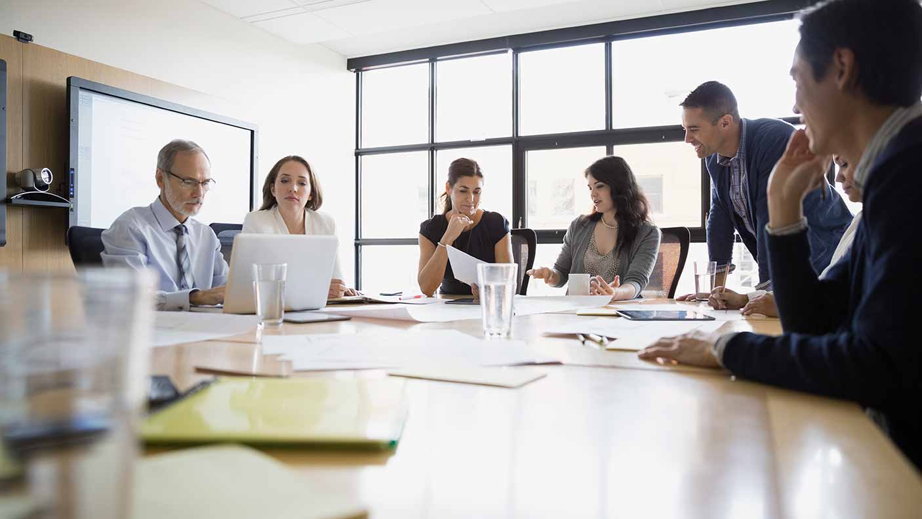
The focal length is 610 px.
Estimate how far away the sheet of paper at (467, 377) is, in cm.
80.8
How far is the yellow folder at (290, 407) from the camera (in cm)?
55.8
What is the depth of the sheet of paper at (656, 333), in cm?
121.6
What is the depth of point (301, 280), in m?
1.617
